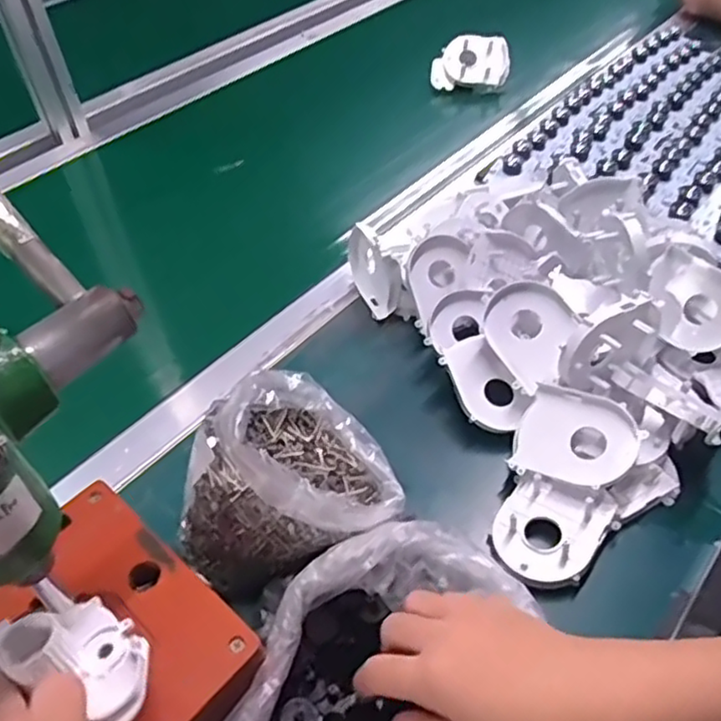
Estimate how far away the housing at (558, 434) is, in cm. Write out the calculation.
Opposite edges: (518, 425), (639, 452)
Physical size ≈ 8.7 cm
Size in the image = √((639 − 518)² + (452 − 425)²) = 124 px
Focal length ≈ 660 px
Depth = focal length × physical size / size in the image = 660 × 8.7 / 124 = 46.3 cm
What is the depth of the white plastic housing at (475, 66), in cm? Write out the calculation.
Opposite edges: (431, 63), (510, 63)
Physical size ≈ 10.6 cm
Size in the image = 510 − 431 = 79 px
Depth = focal length × physical size / size in the image = 660 × 10.6 / 79 = 88.6 cm
